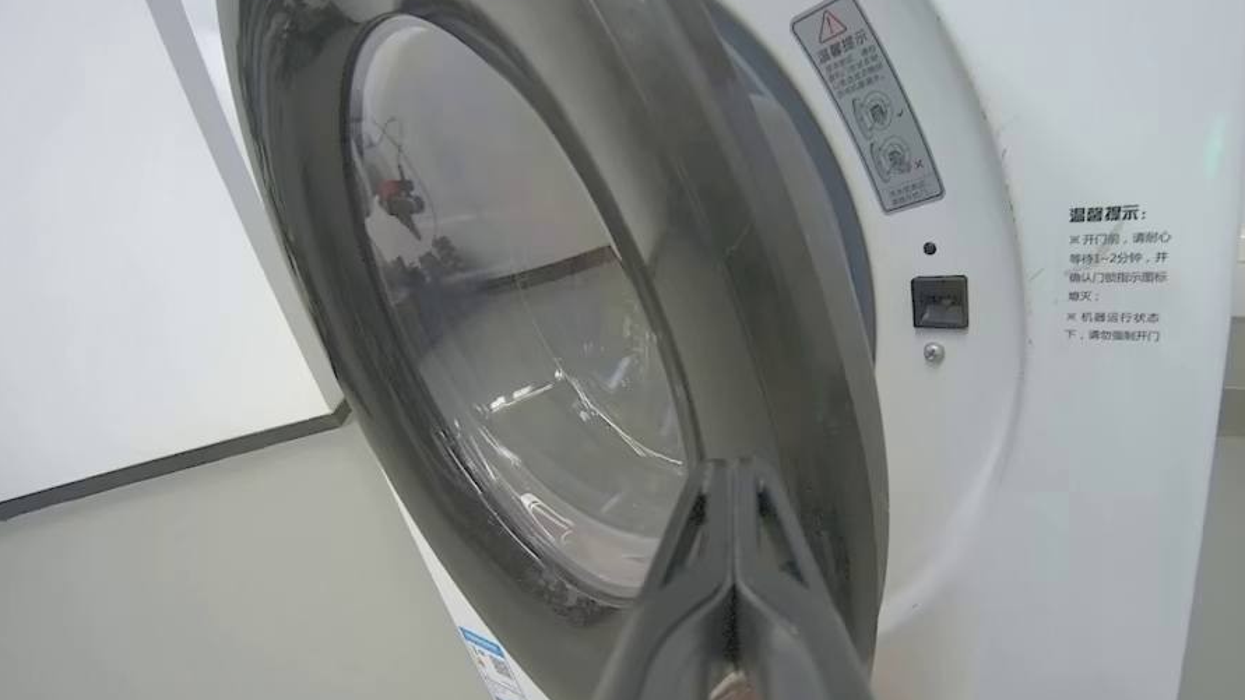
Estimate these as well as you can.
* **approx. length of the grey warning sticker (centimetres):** 8.2
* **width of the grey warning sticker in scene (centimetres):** 2.4
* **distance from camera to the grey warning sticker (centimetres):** 25.4
